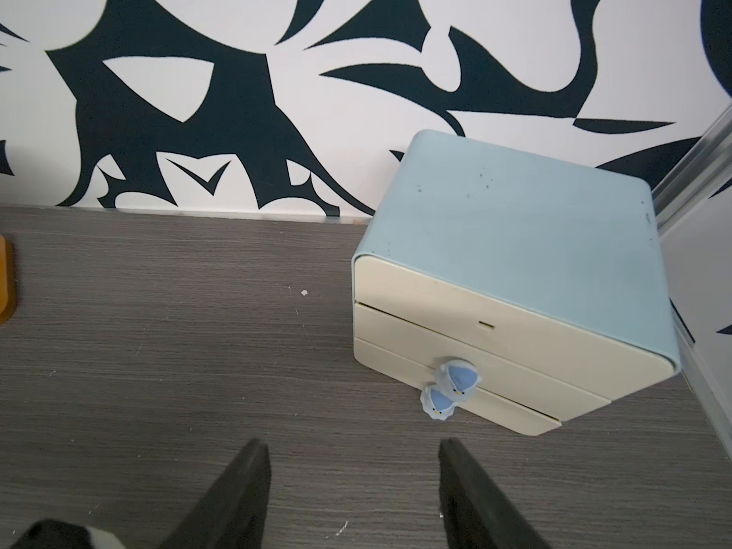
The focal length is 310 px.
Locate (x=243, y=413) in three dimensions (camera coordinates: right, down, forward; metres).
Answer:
(-0.113, 0.119, 0.280)

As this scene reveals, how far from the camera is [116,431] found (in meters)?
0.27

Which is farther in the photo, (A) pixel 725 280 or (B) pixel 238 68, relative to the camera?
(A) pixel 725 280

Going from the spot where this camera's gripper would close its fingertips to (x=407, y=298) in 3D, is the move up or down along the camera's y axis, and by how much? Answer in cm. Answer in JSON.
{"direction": "up", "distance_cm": 3.7}

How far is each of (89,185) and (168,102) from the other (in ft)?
0.64

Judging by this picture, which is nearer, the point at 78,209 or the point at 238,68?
the point at 238,68

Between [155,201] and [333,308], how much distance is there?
0.31m

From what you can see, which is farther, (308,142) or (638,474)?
(308,142)

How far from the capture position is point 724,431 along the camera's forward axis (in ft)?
0.98

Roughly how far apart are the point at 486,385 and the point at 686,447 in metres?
0.21

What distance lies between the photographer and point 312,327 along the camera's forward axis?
0.33 metres

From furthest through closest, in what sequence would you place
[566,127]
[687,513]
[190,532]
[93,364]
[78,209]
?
[78,209] → [566,127] → [93,364] → [687,513] → [190,532]

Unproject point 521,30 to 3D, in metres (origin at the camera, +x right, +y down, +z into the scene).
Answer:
(0.140, -0.204, 0.280)

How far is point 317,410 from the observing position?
0.930ft

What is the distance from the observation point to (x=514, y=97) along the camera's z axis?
1.054ft

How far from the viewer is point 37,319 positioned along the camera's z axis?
32.3 cm

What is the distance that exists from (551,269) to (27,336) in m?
0.48

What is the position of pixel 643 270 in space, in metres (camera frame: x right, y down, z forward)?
(0.157, -0.002, 0.177)

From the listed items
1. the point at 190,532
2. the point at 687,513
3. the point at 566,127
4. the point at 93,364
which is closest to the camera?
the point at 190,532

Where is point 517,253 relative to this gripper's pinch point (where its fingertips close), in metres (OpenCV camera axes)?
(0.090, -0.063, 0.087)

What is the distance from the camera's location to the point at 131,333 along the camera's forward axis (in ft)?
1.04

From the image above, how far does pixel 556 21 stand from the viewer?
27.4cm

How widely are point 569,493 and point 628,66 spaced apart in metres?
0.36

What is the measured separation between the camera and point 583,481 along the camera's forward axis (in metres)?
0.26

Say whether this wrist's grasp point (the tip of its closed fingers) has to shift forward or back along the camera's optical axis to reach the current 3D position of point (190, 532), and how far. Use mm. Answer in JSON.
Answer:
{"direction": "back", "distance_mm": 35}

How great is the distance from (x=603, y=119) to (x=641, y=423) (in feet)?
0.94

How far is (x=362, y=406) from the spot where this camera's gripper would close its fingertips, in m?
0.20
